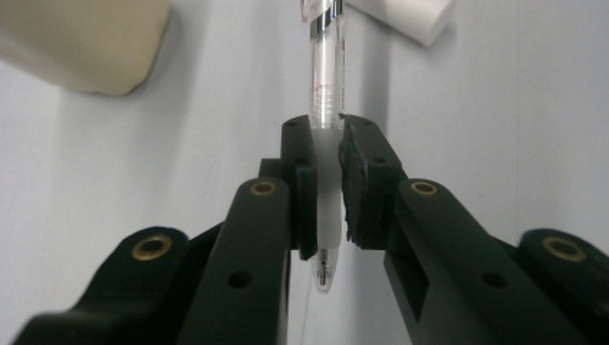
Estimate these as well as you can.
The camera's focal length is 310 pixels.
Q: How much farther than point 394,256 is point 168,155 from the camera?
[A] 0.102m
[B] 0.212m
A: [A]
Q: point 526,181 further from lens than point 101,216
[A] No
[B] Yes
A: [A]
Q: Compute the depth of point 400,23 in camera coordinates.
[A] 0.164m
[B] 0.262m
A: [A]
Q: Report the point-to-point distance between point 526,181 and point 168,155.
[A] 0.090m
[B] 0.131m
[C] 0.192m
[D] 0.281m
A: [C]
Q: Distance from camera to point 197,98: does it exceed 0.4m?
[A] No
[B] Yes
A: [A]
